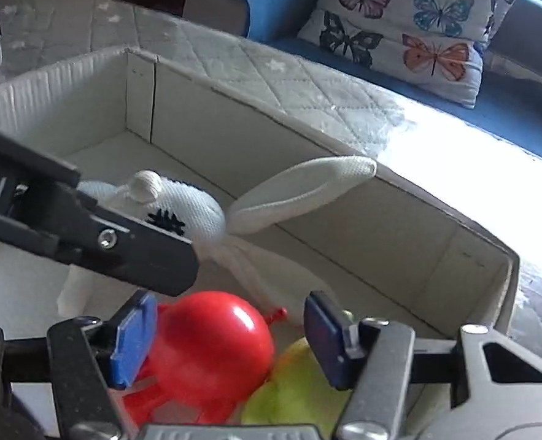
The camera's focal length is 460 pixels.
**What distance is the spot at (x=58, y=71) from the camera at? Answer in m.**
0.256m

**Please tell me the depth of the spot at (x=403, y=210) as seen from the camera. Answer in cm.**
22.1cm

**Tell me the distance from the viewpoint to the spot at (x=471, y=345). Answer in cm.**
8.4cm

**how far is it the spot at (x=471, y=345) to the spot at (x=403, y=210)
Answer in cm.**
14.3cm

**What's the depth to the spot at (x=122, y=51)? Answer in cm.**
28.7cm

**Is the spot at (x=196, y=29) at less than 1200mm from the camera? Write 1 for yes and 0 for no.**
1

